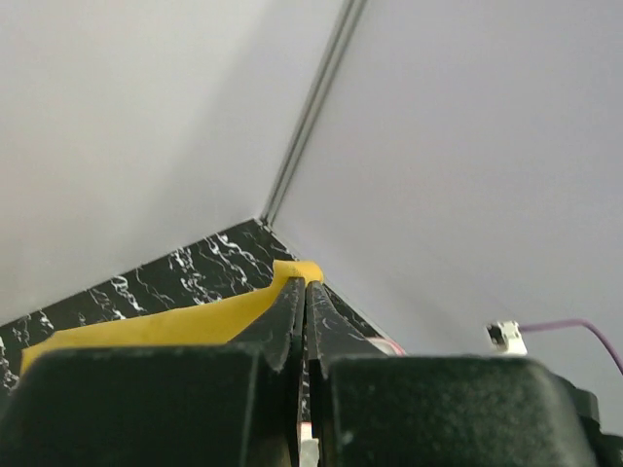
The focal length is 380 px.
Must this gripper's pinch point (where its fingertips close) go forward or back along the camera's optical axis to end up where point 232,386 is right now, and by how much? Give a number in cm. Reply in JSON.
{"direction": "back", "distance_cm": 11.6}

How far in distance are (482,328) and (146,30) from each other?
0.792 meters

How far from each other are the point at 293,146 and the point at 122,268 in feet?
1.488

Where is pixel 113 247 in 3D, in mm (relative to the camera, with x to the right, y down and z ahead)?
(-358, 19, 677)

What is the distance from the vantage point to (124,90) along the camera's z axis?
0.492m

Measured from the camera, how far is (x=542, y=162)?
62.9 centimetres

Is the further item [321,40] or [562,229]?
[321,40]

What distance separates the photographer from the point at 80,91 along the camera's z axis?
0.450 metres

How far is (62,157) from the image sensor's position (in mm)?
490

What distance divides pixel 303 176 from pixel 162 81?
45.3cm

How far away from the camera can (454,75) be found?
660 mm

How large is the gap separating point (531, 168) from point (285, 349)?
0.693 metres

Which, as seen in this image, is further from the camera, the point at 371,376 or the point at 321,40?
the point at 321,40

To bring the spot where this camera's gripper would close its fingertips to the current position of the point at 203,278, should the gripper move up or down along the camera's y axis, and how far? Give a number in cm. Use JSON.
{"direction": "down", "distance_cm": 6.9}

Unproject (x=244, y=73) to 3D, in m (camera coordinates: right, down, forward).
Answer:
(-0.114, -0.275, 0.634)

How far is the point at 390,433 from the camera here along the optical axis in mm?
30

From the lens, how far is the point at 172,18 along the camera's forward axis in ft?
1.564

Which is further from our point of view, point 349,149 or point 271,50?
point 349,149

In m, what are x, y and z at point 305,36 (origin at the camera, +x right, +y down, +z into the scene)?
(-0.014, -0.365, 0.686)

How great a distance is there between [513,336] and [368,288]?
0.469 metres

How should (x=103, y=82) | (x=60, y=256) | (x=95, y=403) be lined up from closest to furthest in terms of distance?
(x=95, y=403) < (x=103, y=82) < (x=60, y=256)

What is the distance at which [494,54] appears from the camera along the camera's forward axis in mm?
615

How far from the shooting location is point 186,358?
0.034 metres

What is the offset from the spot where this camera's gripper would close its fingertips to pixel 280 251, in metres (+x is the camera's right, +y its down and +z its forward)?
(-0.078, 0.017, 0.801)

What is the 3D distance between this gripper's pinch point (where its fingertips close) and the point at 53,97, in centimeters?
44.8

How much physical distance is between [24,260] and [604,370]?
994mm

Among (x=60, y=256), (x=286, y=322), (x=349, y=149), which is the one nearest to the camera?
(x=286, y=322)
